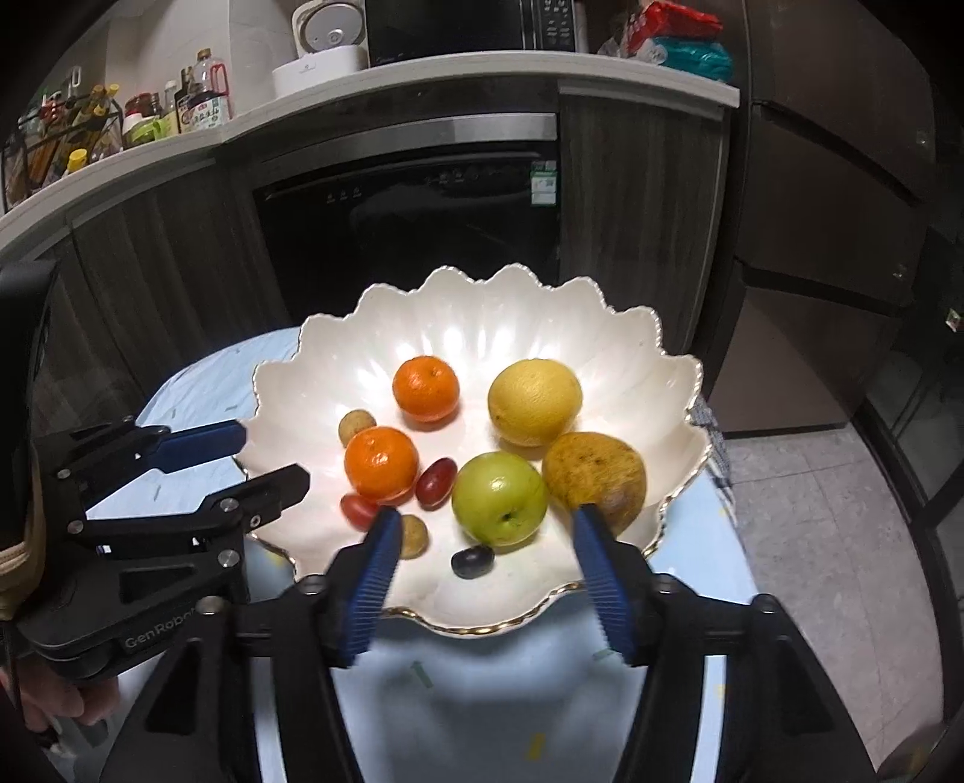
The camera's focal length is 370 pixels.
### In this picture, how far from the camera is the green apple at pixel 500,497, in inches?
It's roughly 6.6 in from the lens.

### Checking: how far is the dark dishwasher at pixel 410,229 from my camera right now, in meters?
About 0.622 m.

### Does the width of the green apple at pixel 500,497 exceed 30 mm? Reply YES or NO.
YES

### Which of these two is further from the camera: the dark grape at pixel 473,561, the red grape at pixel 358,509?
That would be the red grape.

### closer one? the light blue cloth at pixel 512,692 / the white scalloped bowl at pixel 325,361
The light blue cloth, I think.

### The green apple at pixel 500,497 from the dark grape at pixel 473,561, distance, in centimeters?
It's about 3.6 cm.

